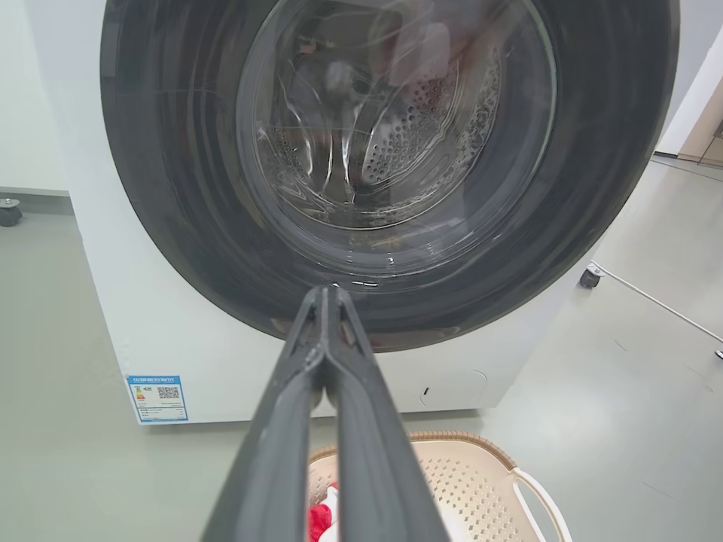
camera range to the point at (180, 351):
45.7 centimetres.
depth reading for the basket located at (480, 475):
48.4 centimetres.
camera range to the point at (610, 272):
141.0 centimetres.
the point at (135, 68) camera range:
26.1 centimetres.
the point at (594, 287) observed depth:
127.1 centimetres.
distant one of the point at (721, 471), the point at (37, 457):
The point at (721, 471).
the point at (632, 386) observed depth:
91.2 centimetres.
